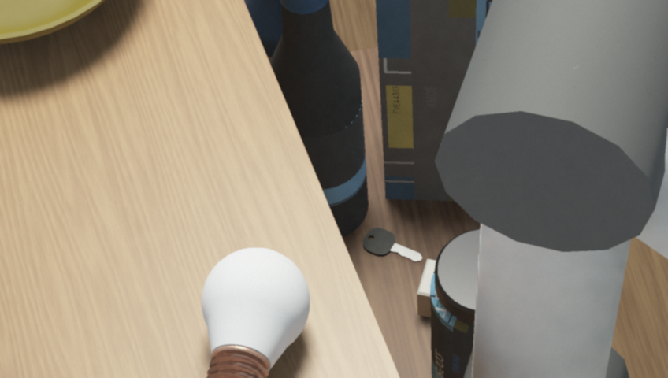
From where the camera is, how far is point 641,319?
208.1 centimetres

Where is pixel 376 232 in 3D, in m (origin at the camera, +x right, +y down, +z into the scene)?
(0.029, 0.030, 1.188)

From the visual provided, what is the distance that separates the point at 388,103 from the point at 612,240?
477 millimetres

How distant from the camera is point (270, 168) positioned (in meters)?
0.833

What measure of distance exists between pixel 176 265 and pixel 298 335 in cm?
7.9

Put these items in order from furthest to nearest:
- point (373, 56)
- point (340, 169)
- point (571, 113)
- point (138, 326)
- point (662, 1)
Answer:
point (373, 56)
point (340, 169)
point (138, 326)
point (662, 1)
point (571, 113)

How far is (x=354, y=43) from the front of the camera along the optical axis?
2.359m

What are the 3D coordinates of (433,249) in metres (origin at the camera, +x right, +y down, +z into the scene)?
(0.067, 0.041, 1.181)

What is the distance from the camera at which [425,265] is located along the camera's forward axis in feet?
3.743

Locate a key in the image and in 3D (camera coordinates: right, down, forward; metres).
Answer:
(387, 245), at (0.036, 0.038, 1.181)

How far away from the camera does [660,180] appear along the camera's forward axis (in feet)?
2.084

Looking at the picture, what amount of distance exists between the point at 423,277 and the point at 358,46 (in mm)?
1247

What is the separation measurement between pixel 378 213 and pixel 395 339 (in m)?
0.101

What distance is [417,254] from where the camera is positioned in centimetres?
117.6

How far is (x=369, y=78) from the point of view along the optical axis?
4.172ft

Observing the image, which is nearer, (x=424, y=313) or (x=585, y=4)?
(x=585, y=4)

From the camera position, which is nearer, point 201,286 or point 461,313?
point 201,286

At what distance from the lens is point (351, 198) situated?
1.163 m
